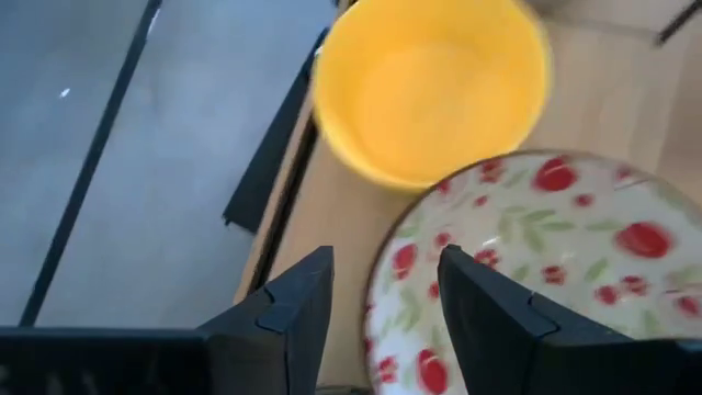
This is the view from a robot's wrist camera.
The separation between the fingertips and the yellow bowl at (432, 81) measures 16 centimetres.
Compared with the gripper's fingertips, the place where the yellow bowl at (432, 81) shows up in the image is higher.
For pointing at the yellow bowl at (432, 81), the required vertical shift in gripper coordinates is up.
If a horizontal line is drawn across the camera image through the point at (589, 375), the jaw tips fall above it.
